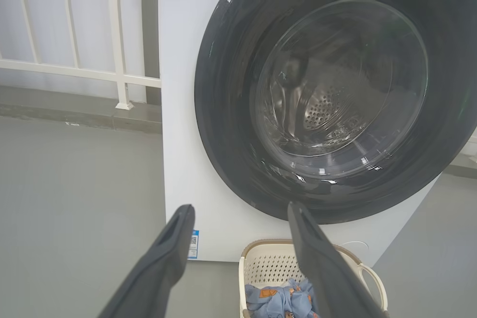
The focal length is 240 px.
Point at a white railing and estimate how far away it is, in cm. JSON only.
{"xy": [119, 77], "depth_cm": 105.7}
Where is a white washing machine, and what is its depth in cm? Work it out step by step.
Position in the image: (326, 95)
Edges: (163, 132), (471, 132)
Apparent span = 471 - 163 = 308 px
Actual span: about 52.9 cm
Depth = focal length * actual span / apparent span = 240 * 52.9 / 308 = 41.2 cm
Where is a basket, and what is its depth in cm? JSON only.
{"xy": [268, 267], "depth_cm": 57.6}
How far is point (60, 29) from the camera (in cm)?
95.5
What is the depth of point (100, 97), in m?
1.19
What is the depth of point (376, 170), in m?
0.47
